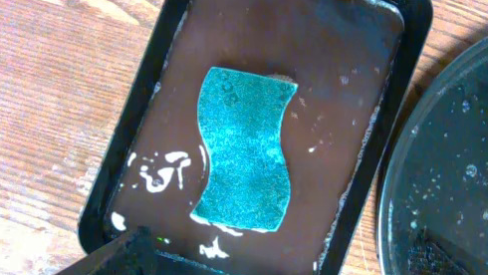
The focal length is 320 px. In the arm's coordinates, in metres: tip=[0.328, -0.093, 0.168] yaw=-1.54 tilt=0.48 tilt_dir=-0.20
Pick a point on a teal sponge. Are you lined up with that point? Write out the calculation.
Teal sponge: at (244, 148)
Spot straight below the gripper: (258, 174)
Error right in the picture ≈ -0.011 m
Error up in the picture ≈ 0.020 m
Picture right, in the arm's axes = (cos(yaw), sin(yaw)) = (cos(-1.54), sin(-1.54)) = (0.031, -1.000)
Picture up, in the arm's axes = (-sin(yaw), cos(yaw)) = (1.000, 0.031)
Move = error right × picture right + error up × picture up = -0.011 × (0.031, -1.000) + 0.020 × (1.000, 0.031) = (0.020, 0.012) m
Target = tip + move = (0.328, -0.093) + (0.020, 0.012) = (0.348, -0.081) m
Length of the move = √(0.020² + 0.012²) = 0.023 m
Lined up (within 0.02 m)? 0.023 ≥ 0.02, so no
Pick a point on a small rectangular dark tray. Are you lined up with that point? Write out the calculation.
Small rectangular dark tray: at (161, 81)
Spot straight below the gripper: (258, 174)
Error right in the picture ≈ -0.077 m
Error up in the picture ≈ 0.073 m
Picture right, in the arm's axes = (cos(yaw), sin(yaw)) = (cos(-1.54), sin(-1.54)) = (0.031, -1.000)
Picture up, in the arm's axes = (-sin(yaw), cos(yaw)) = (1.000, 0.031)
Move = error right × picture right + error up × picture up = -0.077 × (0.031, -1.000) + 0.073 × (1.000, 0.031) = (0.071, 0.079) m
Target = tip + move = (0.328, -0.093) + (0.071, 0.079) = (0.399, -0.014) m
Length of the move = √(0.071² + 0.079²) = 0.106 m
Lined up (within 0.02 m)? 0.106 ≥ 0.02, so no
